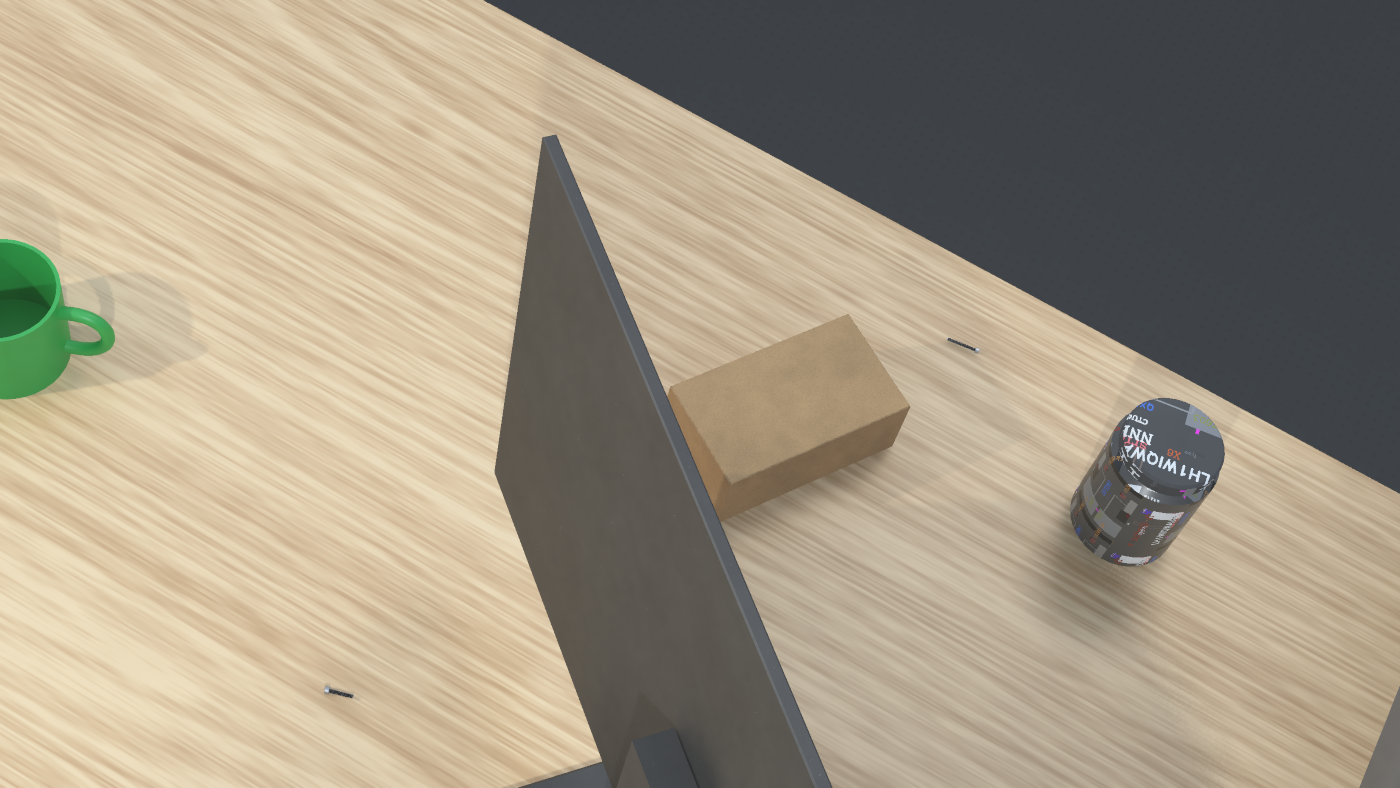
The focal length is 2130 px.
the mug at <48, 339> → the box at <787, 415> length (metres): 0.53
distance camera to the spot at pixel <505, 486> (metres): 1.44
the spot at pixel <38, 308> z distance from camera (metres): 1.57
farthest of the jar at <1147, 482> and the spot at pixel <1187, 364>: spot at pixel <1187, 364>
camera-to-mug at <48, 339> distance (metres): 1.50
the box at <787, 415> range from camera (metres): 1.55
